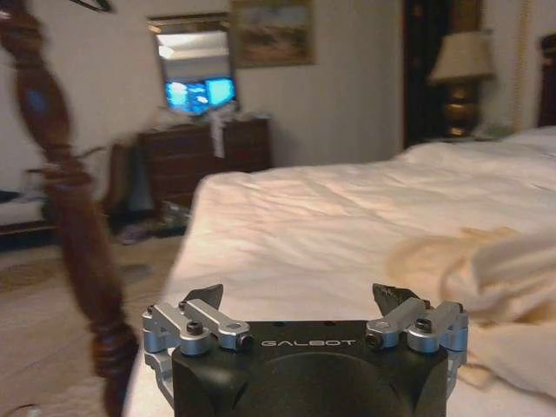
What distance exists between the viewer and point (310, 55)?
3552mm

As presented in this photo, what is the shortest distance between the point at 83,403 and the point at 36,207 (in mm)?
2148

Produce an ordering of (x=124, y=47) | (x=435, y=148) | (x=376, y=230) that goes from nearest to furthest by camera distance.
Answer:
1. (x=376, y=230)
2. (x=435, y=148)
3. (x=124, y=47)

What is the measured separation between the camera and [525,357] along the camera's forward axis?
0.312 meters

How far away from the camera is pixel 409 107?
146.01 inches

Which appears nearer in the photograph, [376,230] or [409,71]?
[376,230]

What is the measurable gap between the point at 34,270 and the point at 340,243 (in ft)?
8.629

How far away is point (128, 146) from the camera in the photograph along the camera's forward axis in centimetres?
292.7

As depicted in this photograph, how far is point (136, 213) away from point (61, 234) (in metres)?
3.206

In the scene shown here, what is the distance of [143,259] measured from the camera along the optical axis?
254.3cm

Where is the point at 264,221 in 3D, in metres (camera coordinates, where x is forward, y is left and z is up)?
(0.920, 0.037, -0.023)

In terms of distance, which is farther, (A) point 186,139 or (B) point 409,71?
(B) point 409,71

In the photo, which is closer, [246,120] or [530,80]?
[530,80]

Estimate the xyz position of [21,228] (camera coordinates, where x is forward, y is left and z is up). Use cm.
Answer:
(276.2, 208.9, -12.5)

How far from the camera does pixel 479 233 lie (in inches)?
24.78

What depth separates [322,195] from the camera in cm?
116.8

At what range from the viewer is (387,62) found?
370.9 cm

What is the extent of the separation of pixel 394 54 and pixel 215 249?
3737 millimetres

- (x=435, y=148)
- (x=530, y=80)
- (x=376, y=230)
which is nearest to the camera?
(x=376, y=230)

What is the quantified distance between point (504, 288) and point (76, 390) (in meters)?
1.482

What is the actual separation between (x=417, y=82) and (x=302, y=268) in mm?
3628

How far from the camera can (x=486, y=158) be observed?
1.326 metres

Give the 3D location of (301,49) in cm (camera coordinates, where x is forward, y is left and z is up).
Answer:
(351.9, -24.6, 169.2)
